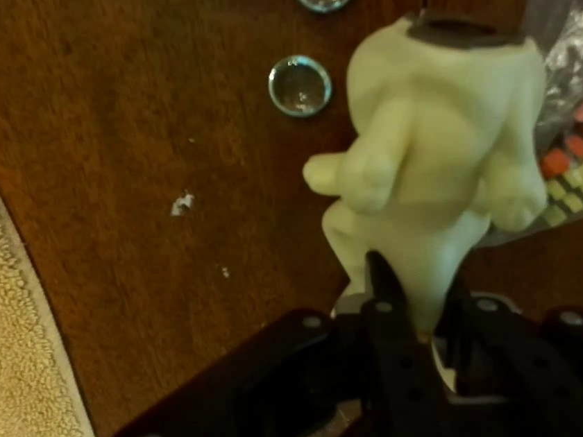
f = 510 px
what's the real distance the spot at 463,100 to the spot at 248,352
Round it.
7 cm
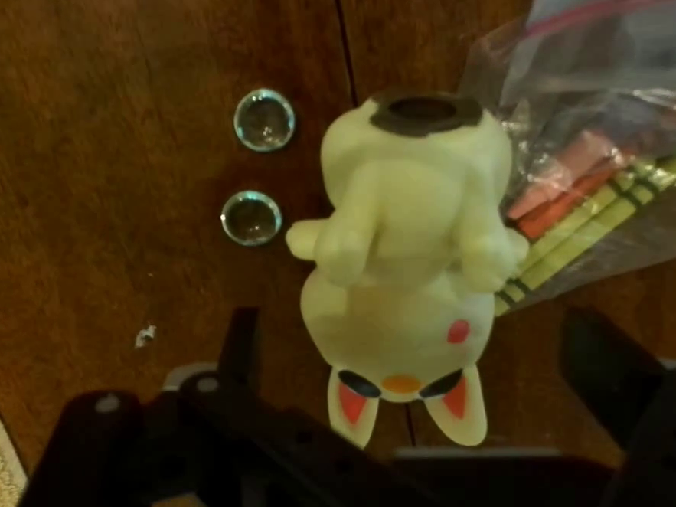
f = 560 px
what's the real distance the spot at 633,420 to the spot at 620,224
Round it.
8 cm
